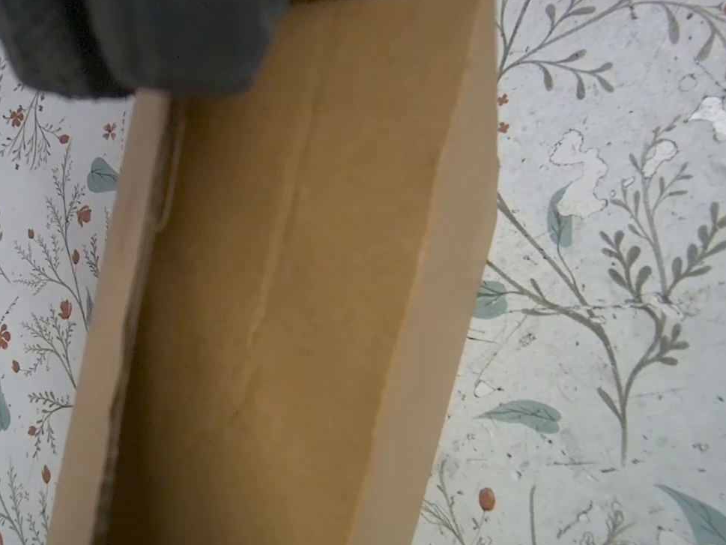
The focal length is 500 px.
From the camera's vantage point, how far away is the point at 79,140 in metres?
0.281

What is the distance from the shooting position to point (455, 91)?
0.262 feet

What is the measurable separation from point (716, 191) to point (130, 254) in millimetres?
205

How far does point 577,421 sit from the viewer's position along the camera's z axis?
0.212 meters

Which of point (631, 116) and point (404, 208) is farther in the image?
point (631, 116)

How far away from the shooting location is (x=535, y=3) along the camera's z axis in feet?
0.771

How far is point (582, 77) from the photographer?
0.748 ft

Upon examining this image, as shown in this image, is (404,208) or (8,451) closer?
(404,208)

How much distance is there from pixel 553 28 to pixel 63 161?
0.837ft

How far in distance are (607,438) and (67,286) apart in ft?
0.883

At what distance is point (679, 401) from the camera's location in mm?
208

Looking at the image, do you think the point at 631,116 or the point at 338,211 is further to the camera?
the point at 631,116

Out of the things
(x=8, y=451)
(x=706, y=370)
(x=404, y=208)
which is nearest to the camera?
(x=404, y=208)

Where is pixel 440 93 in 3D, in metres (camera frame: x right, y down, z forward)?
(0.009, -0.023, 0.080)

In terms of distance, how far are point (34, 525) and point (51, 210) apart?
0.613 ft

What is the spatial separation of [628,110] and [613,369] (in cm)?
8.7

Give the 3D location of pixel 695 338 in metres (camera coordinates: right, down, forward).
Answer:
(0.103, 0.022, 0.210)

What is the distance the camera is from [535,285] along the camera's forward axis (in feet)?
0.725

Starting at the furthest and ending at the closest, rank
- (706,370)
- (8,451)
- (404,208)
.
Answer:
1. (8,451)
2. (706,370)
3. (404,208)

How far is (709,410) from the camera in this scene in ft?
0.677

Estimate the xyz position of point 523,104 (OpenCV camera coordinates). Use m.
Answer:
(0.056, -0.059, 0.230)

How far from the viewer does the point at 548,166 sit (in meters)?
0.226

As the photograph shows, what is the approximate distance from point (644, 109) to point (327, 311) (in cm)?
18.4
